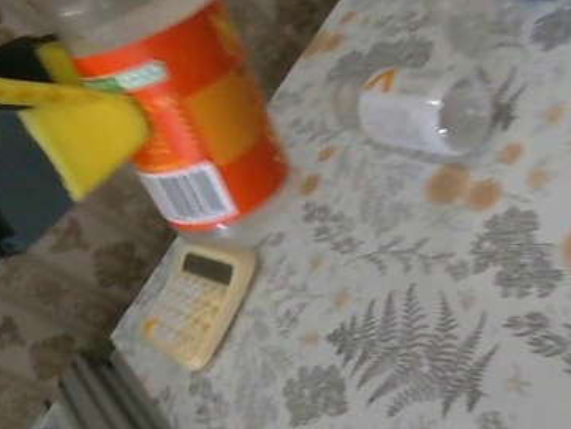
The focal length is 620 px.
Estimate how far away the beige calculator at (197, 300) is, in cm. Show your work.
Physical size ≈ 12.0 cm
Edges: (172, 357), (221, 249)
Size in pixels = √((221 − 172)² + (357 − 249)²) = 119 px
Distance from the camera = focal length × physical size ÷ size in pixels = 620 × 12.0 ÷ 119 = 62.5 cm
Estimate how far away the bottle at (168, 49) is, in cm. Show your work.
Physical size ≈ 5.2 cm
Edges: (96, 87), (228, 18)
Size in pixels = √((228 − 96)² + (87 − 18)²) = 149 px
Distance from the camera = focal length × physical size ÷ size in pixels = 620 × 5.2 ÷ 149 = 21.6 cm
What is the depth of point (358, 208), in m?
0.57
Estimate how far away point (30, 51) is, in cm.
25.9
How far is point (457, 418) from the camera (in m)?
0.40
